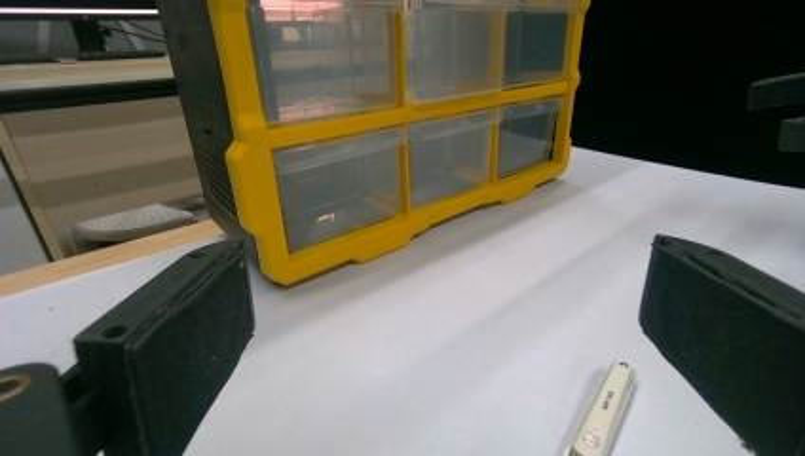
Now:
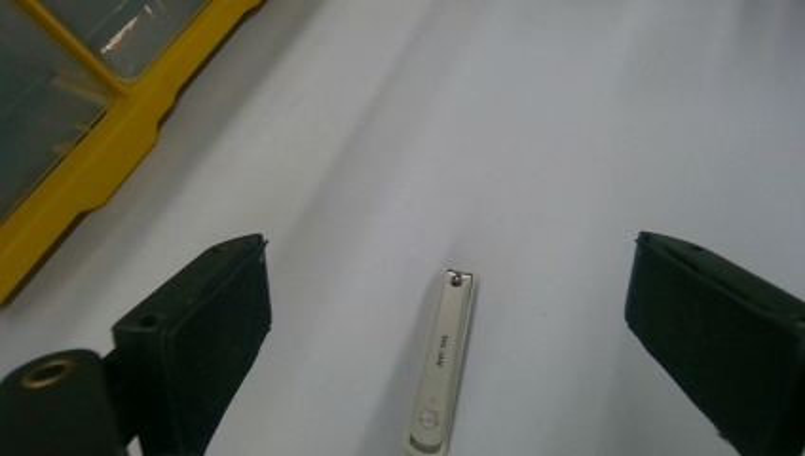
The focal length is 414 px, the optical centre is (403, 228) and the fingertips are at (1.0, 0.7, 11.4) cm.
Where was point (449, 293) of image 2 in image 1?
[616, 370]
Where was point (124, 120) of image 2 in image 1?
[396, 225]
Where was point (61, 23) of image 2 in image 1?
[408, 169]
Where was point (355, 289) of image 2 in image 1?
[535, 356]
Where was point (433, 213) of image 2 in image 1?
[605, 332]
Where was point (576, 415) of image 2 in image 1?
out of view
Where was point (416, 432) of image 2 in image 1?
[578, 446]
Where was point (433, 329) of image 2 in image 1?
[601, 387]
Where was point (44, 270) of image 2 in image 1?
[312, 281]
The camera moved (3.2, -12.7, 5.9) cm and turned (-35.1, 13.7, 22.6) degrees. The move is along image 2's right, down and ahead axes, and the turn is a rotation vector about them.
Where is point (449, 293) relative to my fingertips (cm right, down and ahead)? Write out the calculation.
Same point in image 1: (616, 370)
Lens distortion: small
Corrected for the turn = (616, 370) rotated by (35.1, -13.7, -22.6) degrees = (493, 42)
Parallax in y = 42 − 293 = -251 px
Pixels from centre = 42 − 228 = -186 px
Depth = (focal length × move down − pixels from centre × move ahead) ÷ parallax = (414 × (-12.7) − (-186) × 5.9) ÷ (-251) = (-5257.8 − (-1097.4)) ÷ (-251) = -4160.4 ÷ (-251) = 16.6 cm
Right of the camera = (x − centre x) × depth ÷ focal length = (449 − 403) × 16.6 ÷ 414 = 1.8 cm
Down from the camera = (y − centre y) × depth ÷ focal length = (293 − 228) × 16.6 ÷ 414 = 2.6 cm
Offset = (right, down, depth) − fingertips = (1.8, 2.6, 16.6) − (1.0, 0.7, 11.4) = (0.8, 1.9, 5.2) cm
Would the fingertips close on that exact spot? no
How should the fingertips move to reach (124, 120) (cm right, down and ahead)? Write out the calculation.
Same point in image 1: (396, 225)
Lens distortion: small
Corrected for the turn = (396, 225) rotated by (35.1, -13.7, -22.6) degrees = (220, -39)
Parallax in y = -39 − 120 = -159 px
Pixels from centre = -39 − 228 = -267 px
Depth = (focal length × move down − pixels from centre × move ahead) ÷ parallax = (414 × (-12.7) − (-267) × 5.9) ÷ (-159) = (-5257.8 − (-1575.3)) ÷ (-159) = -3682.5 ÷ (-159) = 23.2 cm
Right of the camera ≈ -15.9 cm
Down from the camera ≈ -6.1 cm
Offset = (right, down, depth) − fingertips = (-15.9, -6.1, 23.2) − (1.0, 0.7, 11.4) = (-16.9, -6.8, 11.8) cm
Would the fingertips close on that exact spot? no
